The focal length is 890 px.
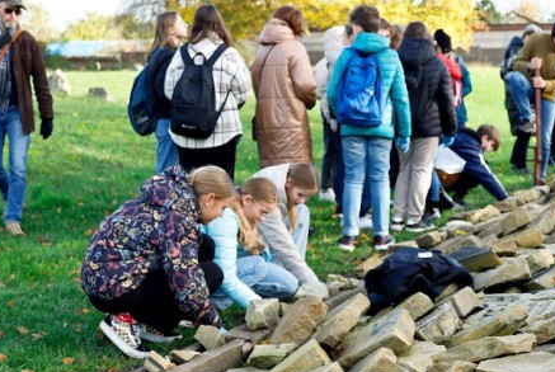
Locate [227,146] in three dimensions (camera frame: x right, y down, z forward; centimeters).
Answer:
(-40, -31, 714)

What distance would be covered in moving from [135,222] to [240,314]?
124cm

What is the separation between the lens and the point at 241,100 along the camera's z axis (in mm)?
7100

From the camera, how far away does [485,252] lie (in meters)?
5.82

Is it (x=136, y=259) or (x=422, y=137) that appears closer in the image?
(x=136, y=259)

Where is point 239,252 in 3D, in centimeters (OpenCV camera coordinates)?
(-26, 45, 605)

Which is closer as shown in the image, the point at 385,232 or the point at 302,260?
the point at 302,260

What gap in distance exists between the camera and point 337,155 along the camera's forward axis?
28.4ft

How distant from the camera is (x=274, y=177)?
6074 mm

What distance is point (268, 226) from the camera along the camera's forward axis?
5889 millimetres

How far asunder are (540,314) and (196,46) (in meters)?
3.48

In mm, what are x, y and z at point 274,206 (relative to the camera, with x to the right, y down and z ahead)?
(-15, 123, 5419)

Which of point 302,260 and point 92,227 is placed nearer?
point 302,260

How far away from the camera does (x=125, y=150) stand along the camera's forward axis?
14.0m

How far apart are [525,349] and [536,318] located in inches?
18.5

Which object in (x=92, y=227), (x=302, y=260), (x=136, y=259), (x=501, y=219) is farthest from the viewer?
(x=92, y=227)

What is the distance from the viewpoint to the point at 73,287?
627 cm

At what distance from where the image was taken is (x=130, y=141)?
49.6 ft

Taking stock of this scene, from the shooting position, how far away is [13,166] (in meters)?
8.08

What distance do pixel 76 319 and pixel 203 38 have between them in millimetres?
2461

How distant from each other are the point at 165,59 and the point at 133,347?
3.14 m

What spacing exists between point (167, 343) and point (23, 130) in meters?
3.68

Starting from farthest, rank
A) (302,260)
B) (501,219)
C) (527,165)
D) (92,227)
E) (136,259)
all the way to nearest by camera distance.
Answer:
(527,165)
(92,227)
(501,219)
(302,260)
(136,259)
